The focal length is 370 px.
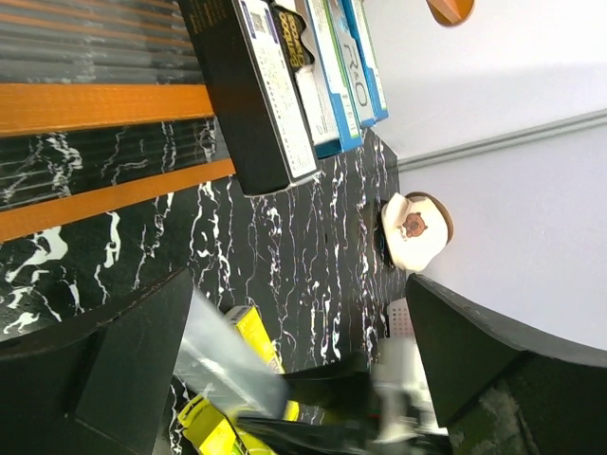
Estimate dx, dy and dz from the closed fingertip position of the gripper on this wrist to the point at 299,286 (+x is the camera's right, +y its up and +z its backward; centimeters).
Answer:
(-0.7, -6.8, -43.2)

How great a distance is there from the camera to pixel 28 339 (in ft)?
0.25

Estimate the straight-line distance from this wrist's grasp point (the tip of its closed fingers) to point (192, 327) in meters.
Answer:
0.15

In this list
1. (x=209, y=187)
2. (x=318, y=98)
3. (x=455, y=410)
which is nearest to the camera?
(x=455, y=410)

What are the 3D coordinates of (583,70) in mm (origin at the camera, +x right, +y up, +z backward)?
(547, 315, -718)

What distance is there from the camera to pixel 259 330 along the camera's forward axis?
17.49 inches

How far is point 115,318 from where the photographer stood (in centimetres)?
8.9

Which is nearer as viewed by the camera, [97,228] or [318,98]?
[318,98]

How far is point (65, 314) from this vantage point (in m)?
0.30

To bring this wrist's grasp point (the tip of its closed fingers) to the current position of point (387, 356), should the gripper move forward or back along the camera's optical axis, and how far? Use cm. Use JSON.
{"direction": "forward", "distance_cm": 11.9}

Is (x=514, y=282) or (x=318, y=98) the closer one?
(x=318, y=98)

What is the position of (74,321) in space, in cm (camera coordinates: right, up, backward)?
(-5.6, -2.2, -8.8)

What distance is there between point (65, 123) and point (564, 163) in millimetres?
1057

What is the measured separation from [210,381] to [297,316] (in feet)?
0.93

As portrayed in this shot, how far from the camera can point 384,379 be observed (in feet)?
0.84

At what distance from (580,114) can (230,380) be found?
1.01 m

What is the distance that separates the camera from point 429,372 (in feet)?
0.40

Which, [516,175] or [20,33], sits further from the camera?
[516,175]

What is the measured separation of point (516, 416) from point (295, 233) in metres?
0.53

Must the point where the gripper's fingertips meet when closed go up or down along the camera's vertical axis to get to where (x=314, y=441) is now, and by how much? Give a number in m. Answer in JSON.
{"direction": "down", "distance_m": 0.146}

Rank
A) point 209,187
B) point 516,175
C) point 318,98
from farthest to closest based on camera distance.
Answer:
point 516,175, point 209,187, point 318,98

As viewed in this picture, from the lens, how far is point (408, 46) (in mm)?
654

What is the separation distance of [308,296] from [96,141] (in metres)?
0.38

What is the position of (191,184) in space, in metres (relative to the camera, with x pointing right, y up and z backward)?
(-0.124, 0.051, -0.403)

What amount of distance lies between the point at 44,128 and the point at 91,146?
0.640ft

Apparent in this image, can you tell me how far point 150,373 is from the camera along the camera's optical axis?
107 mm

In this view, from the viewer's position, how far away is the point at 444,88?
30.51 inches
